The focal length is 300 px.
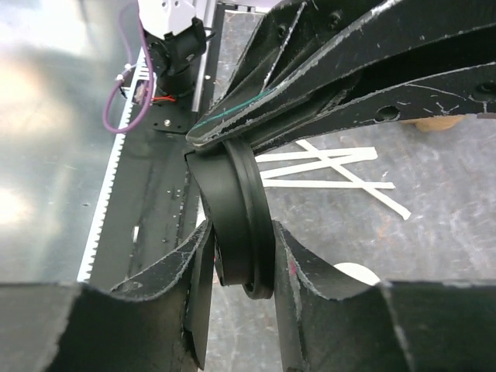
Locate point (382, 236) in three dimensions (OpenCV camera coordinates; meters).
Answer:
(0.222, 0.080, 0.491)

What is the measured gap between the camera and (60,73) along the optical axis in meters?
0.552

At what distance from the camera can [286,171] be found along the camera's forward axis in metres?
0.517

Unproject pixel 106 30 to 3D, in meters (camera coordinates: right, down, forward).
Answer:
(-0.280, -0.314, 0.604)

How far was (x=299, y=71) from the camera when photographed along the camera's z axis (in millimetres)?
112

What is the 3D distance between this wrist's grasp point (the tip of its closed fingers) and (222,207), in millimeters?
25

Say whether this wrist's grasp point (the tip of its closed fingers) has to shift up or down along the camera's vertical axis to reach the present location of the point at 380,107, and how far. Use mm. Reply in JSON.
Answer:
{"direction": "up", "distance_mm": 53}

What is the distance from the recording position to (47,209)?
0.455m

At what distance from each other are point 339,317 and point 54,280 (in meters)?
0.481

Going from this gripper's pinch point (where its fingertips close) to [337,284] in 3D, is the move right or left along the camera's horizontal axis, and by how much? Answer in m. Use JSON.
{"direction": "right", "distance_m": 0.024}

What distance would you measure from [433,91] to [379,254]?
0.419m

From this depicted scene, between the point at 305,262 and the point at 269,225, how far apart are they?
0.041m

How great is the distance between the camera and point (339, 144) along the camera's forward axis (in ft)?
1.806

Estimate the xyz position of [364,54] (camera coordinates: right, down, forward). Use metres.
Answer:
(0.040, -0.045, 0.103)

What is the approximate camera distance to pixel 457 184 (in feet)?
1.779

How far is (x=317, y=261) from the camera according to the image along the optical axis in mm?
93

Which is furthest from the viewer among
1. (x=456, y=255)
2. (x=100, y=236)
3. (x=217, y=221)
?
(x=456, y=255)

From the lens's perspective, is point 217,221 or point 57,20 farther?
point 57,20

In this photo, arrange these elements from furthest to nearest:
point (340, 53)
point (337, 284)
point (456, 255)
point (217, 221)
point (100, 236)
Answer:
point (456, 255)
point (100, 236)
point (217, 221)
point (340, 53)
point (337, 284)

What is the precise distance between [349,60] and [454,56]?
0.125 feet

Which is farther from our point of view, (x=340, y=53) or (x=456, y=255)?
(x=456, y=255)

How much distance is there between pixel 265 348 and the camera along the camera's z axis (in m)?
0.413

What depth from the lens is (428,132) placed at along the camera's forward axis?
581 millimetres

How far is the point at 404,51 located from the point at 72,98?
575 millimetres

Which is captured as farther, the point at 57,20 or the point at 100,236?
the point at 57,20

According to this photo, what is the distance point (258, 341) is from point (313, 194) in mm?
239

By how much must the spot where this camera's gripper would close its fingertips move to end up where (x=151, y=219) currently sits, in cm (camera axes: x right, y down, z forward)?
(-14.4, 3.0, 31.5)
